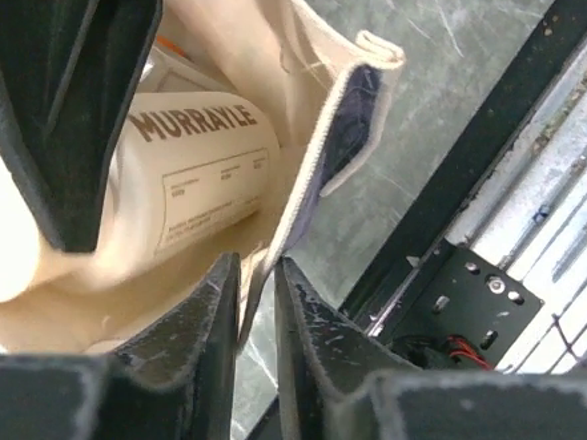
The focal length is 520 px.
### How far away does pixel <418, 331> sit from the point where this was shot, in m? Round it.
About 0.39 metres from the camera.

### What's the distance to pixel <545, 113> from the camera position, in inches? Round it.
Somewhere near 15 inches.

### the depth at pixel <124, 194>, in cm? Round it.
Depth: 16 centimetres.

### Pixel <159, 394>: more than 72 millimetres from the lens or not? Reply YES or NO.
NO

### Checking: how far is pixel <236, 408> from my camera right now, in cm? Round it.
The camera is 43 centimetres from pixel <236, 408>.

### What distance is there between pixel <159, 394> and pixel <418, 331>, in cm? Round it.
Straight line: 37 centimetres.

